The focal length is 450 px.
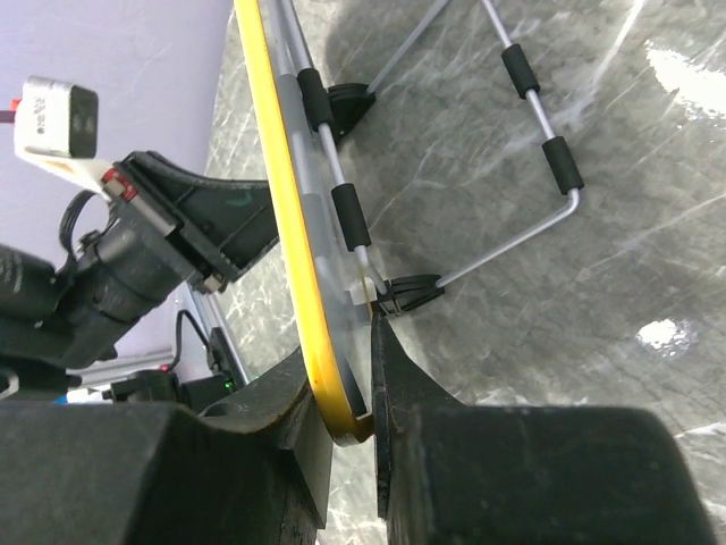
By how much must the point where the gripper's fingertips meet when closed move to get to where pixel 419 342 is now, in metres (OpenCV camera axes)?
(0.037, 0.030, 0.154)

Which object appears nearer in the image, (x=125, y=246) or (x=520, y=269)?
(x=520, y=269)

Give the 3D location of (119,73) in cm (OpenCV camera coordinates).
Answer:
(-30.6, -23.9, 53.5)

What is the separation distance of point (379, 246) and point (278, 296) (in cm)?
18.5

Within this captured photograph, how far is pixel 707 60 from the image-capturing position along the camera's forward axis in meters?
0.16

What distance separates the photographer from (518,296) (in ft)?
0.78

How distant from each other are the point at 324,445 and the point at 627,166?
6.68 inches

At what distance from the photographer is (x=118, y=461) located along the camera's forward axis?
0.03 m

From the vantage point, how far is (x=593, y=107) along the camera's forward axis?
0.20 metres

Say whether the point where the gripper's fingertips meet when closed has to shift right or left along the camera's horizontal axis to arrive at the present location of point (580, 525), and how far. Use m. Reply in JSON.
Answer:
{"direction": "right", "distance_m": 0.019}

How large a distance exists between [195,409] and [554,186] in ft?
1.56

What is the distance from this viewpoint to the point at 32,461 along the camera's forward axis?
0.103 ft

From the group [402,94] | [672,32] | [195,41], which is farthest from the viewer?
[195,41]

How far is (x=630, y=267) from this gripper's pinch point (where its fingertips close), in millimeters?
125

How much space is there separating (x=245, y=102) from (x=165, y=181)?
0.873 ft

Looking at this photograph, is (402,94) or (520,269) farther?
(402,94)

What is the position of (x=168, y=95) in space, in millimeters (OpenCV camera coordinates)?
(-266, -228, 578)

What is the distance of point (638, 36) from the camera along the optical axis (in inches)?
7.14

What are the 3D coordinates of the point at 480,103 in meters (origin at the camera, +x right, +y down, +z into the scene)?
(0.060, -0.092, 0.247)

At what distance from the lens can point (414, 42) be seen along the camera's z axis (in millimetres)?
284

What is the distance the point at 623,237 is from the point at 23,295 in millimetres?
310

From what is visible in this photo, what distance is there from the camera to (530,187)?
226mm

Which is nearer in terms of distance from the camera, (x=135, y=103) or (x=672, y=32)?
(x=672, y=32)

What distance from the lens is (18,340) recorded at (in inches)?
9.86

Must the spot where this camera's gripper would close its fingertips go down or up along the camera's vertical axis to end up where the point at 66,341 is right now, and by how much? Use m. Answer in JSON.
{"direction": "down", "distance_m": 0.026}

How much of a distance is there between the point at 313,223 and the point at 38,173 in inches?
24.92

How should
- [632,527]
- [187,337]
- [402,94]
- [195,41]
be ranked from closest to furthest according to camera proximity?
1. [632,527]
2. [402,94]
3. [195,41]
4. [187,337]
